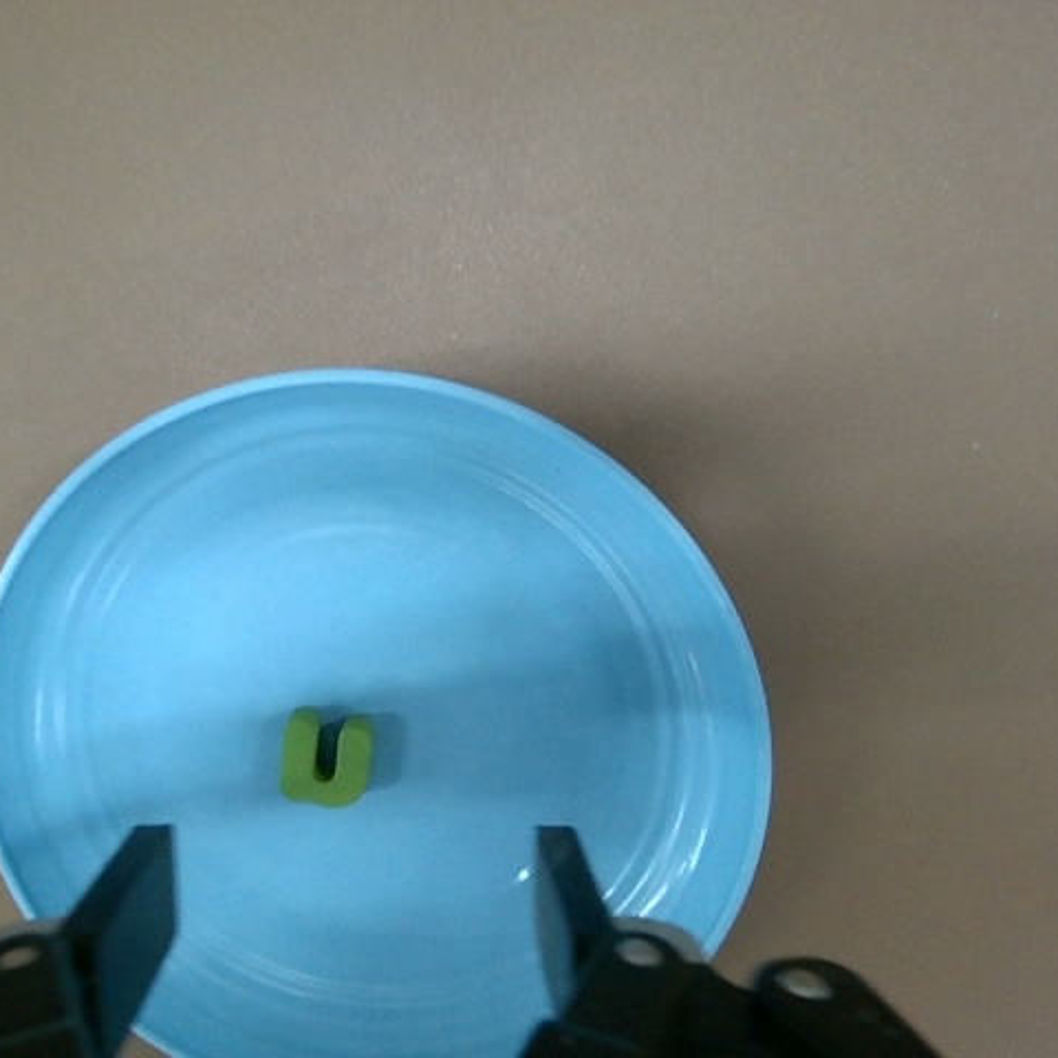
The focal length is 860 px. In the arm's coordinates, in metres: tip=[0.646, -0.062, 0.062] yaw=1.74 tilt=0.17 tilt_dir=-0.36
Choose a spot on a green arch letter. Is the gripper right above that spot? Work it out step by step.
Green arch letter: at (329, 759)
Going straight down, the gripper lands at: (388, 721)
Offset right in the picture ≈ -0.016 m
Offset up in the picture ≈ -0.010 m
Picture right, in the arm's axes = (cos(yaw), sin(yaw)) = (cos(1.74), sin(1.74)) = (-0.168, 0.986)
Picture up, in the arm's axes = (-sin(yaw), cos(yaw)) = (-0.986, -0.168)
Move = offset right × picture right + offset up × picture up = -0.016 × (-0.168, 0.986) + (-0.010) × (-0.986, -0.168) = (0.013, -0.014) m
Goal = tip + move = (0.646, -0.062) + (0.013, -0.014) = (0.659, -0.076) m
Distance to move = √(0.013² + (-0.014)²) = 0.019 m
Lined up (within 0.02 m)? 0.019 < 0.02, so yes
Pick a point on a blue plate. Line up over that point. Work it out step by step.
Blue plate: at (137, 574)
Going straight down, the gripper lands at: (388, 721)
Offset right in the picture ≈ -0.063 m
Offset up in the picture ≈ 0.040 m
Picture right, in the arm's axes = (cos(yaw), sin(yaw)) = (cos(1.74), sin(1.74)) = (-0.168, 0.986)
Picture up, in the arm's axes = (-sin(yaw), cos(yaw)) = (-0.986, -0.168)
Move = offset right × picture right + offset up × picture up = -0.063 × (-0.168, 0.986) + 0.040 × (-0.986, -0.168) = (-0.029, -0.069) m
Goal = tip + move = (0.646, -0.062) + (-0.029, -0.069) = (0.617, -0.131) m
Distance to move = √((-0.029)² + (-0.069)²) = 0.075 m
Lined up before the move (within 0.02 m)? 0.075 ≥ 0.02, so no
